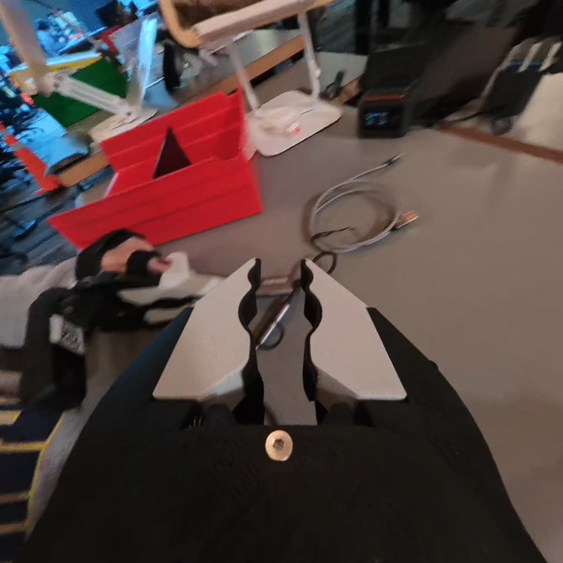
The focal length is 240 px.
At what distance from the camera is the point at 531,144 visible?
0.283 meters

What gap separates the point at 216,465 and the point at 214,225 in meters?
0.353

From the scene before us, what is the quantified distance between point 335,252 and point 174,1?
0.501 metres

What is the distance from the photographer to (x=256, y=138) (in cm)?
48.1

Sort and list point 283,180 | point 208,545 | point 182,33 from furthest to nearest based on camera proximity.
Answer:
1. point 182,33
2. point 283,180
3. point 208,545

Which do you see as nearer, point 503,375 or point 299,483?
point 299,483

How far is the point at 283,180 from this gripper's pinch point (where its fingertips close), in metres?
0.278

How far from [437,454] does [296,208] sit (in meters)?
0.324

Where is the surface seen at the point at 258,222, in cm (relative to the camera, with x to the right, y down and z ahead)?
(-3.5, -8.8, 35.0)

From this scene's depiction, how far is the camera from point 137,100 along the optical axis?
0.603 meters

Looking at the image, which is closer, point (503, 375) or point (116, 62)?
point (503, 375)

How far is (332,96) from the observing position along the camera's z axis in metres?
0.491

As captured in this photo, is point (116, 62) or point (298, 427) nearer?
point (298, 427)

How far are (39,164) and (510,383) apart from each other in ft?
11.983

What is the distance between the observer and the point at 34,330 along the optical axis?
8.41 inches

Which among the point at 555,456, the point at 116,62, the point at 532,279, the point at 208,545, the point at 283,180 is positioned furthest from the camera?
the point at 116,62

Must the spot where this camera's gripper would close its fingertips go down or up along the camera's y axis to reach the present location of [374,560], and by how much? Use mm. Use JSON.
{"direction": "down", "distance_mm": 57}

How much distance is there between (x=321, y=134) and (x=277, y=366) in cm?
41.1

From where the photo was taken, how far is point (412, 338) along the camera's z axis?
207 millimetres

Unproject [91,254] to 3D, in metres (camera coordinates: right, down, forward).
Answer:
(-0.197, -0.028, 0.244)

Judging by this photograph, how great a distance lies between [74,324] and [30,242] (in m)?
2.933

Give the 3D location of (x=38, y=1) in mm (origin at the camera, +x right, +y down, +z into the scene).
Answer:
(-1591, -1837, 1549)

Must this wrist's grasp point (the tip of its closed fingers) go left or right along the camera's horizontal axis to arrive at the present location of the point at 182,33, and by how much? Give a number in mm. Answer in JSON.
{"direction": "left", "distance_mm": 173}

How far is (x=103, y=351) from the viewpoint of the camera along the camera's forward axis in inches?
11.81

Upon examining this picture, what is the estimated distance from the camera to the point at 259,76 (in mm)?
663

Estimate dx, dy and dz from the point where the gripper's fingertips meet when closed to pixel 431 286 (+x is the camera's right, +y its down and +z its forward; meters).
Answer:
(0.144, 0.018, 0.074)

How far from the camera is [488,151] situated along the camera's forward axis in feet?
0.971
